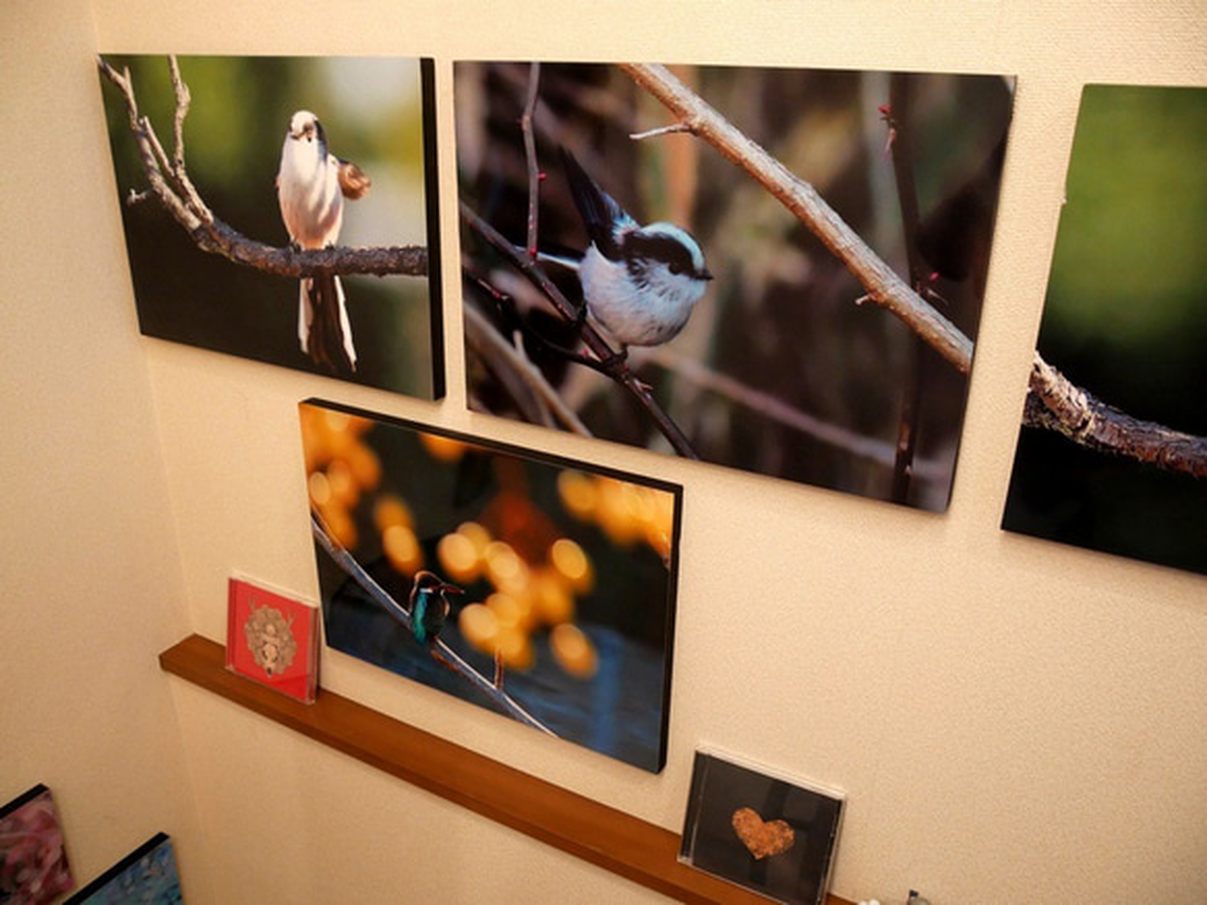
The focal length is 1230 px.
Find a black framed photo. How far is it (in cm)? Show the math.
Position in the image: (731, 259)
Edges: (462, 214), (980, 301)
Apparent span = sqrt((980 - 462)**2 + (301 - 214)**2) = 525 px
True span ~ 51.0 cm
Depth = focal length * true span / apparent span = 1230 * 51.0 / 525 = 119.5 cm
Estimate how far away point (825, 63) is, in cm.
112.1
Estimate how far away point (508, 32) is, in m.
1.26
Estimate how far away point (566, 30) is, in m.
1.23
